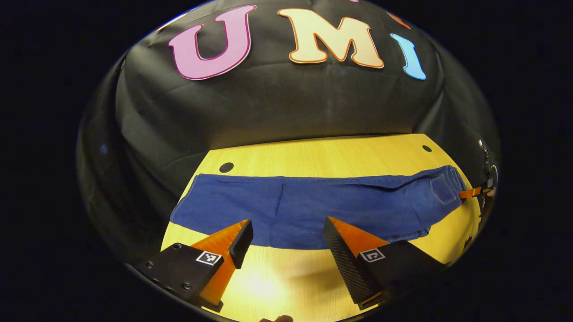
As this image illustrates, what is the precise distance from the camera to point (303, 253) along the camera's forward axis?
0.702 ft

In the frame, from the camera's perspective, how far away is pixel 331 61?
30.5 cm

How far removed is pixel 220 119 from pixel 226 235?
470 mm

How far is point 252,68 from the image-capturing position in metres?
0.321

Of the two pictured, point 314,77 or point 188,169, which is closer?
point 314,77

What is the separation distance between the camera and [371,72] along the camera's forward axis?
314 mm

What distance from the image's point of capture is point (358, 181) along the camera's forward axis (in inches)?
12.83

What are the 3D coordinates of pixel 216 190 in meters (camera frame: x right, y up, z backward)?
(-0.205, -0.090, -0.377)

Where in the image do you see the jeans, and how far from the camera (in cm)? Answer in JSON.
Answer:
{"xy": [313, 205], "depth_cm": 29.7}

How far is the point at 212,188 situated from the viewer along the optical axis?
0.385 m

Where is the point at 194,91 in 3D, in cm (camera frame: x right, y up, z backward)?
(-31.0, 27.6, -35.3)

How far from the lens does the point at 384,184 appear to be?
29.6cm

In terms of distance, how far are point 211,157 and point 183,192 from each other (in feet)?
0.690

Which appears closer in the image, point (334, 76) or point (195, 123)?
point (334, 76)

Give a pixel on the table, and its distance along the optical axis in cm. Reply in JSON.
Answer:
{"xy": [322, 156], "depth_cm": 44.0}

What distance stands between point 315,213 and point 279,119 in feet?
1.154

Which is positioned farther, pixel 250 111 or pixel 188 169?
pixel 188 169

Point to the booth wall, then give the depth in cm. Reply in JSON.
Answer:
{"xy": [277, 107], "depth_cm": 42.6}

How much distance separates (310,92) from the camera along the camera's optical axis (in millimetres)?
385

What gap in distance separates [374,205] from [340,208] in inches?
3.20
